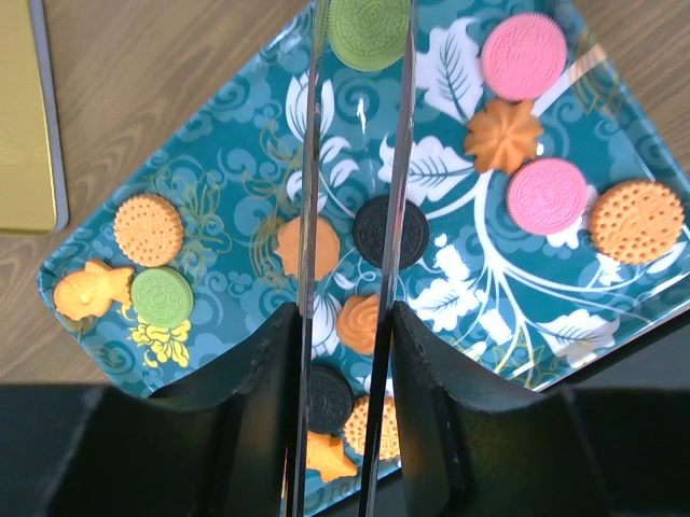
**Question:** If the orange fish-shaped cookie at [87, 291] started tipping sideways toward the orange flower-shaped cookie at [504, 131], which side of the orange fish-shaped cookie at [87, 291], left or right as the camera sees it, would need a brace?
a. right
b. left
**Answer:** a

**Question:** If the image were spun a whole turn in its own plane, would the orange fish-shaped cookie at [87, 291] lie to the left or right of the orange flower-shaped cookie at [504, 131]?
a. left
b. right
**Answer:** a

